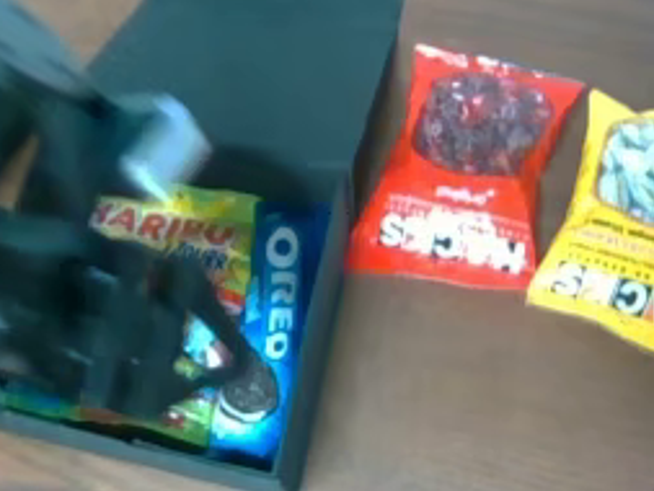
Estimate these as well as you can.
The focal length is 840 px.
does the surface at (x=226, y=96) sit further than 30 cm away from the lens yep
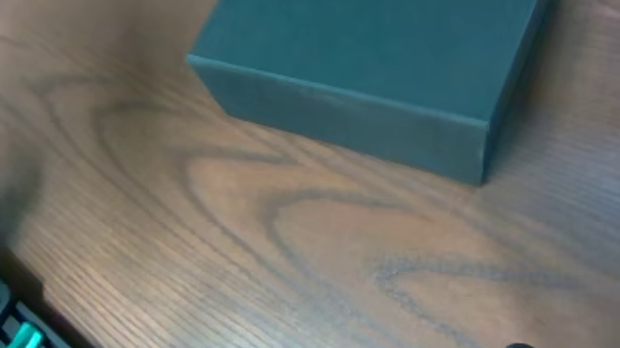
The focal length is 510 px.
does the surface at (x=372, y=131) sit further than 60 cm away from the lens nope
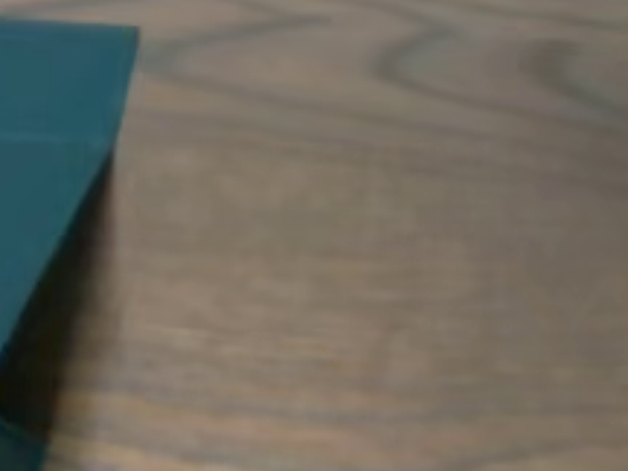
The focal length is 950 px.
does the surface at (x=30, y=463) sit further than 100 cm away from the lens nope
